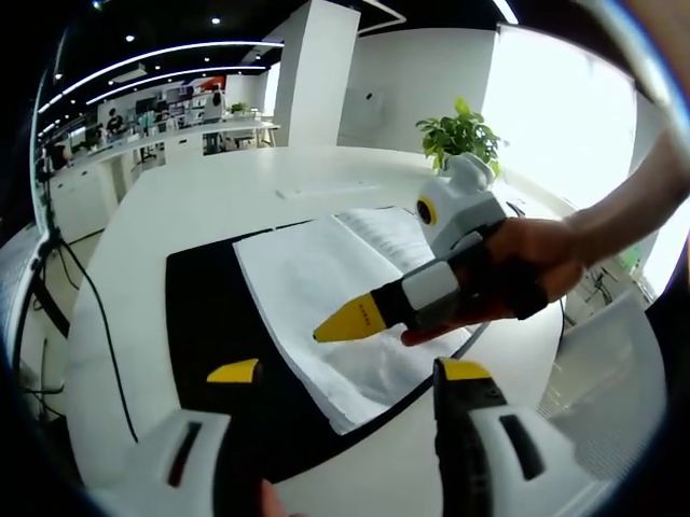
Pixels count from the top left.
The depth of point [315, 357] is 0.196m.
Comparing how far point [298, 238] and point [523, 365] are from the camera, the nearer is point [523, 365].
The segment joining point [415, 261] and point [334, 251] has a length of 0.120m.
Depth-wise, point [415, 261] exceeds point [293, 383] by 0.156m.
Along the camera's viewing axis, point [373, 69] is 2.552m out.
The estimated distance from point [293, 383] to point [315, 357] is 0.034m.
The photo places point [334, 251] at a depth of 0.326m.
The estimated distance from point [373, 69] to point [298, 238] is 3.636m.
